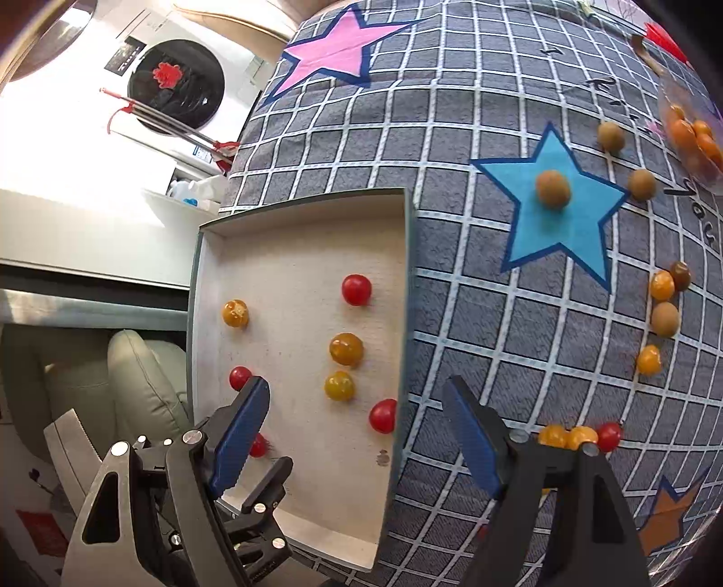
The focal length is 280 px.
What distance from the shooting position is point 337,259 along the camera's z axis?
21.4 centimetres

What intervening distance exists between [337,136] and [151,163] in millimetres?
1054

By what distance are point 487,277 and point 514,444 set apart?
127mm

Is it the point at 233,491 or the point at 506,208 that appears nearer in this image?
the point at 506,208

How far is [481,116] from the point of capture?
172 millimetres

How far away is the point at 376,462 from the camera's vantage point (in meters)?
0.189

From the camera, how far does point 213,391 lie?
263 millimetres

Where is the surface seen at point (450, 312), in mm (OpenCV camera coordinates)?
(64, 3, 179)

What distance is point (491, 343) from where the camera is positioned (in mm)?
166

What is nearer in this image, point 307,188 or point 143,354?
point 307,188

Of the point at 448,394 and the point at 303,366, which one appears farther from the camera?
the point at 303,366

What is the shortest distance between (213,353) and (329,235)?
17.5 centimetres

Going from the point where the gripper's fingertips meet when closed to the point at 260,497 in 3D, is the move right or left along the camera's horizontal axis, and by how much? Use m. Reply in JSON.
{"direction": "left", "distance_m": 0.061}

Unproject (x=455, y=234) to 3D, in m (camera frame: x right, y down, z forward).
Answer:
(0.070, -0.051, 0.180)

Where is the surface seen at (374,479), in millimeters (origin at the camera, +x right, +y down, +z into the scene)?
(16, 135, 188)

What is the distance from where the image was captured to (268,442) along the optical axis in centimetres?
22.8

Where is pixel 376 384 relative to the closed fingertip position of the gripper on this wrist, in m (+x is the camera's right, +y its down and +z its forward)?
(0.014, 0.019, 0.065)

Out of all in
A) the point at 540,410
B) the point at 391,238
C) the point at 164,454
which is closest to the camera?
the point at 164,454

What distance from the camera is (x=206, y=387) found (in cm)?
25.8

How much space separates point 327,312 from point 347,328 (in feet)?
0.070

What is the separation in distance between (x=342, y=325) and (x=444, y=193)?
0.125 m

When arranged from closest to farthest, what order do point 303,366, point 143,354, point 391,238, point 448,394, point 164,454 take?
point 164,454
point 448,394
point 391,238
point 303,366
point 143,354

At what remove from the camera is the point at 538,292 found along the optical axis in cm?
15.4

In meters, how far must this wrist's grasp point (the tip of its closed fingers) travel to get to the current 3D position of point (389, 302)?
0.080

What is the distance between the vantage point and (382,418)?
0.562 feet

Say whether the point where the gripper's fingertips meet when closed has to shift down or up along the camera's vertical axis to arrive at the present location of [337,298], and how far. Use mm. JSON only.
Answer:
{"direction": "up", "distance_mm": 44}

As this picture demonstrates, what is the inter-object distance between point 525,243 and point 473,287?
1.95 inches
